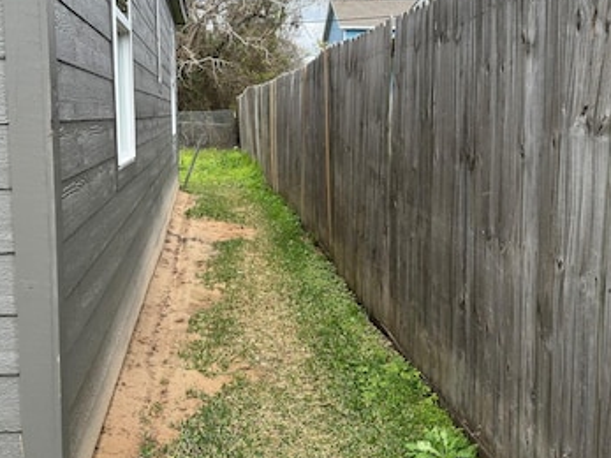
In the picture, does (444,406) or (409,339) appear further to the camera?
(409,339)

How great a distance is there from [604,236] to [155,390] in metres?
2.74

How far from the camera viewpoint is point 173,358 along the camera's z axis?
14.8 feet

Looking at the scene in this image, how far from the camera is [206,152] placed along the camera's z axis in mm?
24911

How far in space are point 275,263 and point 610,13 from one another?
5513mm

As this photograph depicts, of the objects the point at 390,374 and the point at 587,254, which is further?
the point at 390,374

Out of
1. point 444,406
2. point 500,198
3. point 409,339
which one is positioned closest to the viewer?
point 500,198

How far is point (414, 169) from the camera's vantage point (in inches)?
157

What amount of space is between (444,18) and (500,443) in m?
1.91

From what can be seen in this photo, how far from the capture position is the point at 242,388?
3979 mm

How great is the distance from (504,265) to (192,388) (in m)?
2.01

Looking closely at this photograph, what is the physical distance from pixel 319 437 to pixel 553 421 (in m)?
1.31

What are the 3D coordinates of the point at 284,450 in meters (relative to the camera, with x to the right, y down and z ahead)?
(-0.09, 0.98, 3.23)

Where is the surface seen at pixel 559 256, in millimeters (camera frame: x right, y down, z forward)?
(789, 85, 2267)

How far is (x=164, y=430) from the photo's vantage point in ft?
11.4

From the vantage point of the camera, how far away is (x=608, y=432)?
1973 mm

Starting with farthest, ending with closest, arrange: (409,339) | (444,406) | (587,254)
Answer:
(409,339), (444,406), (587,254)

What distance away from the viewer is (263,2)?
31.9m

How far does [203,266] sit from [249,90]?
1303cm

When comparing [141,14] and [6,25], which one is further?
[141,14]

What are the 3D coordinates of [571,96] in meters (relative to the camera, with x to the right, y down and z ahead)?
(0.78, -0.39, 2.14)

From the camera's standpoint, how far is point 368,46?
5054mm

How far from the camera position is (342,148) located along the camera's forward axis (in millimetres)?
6313
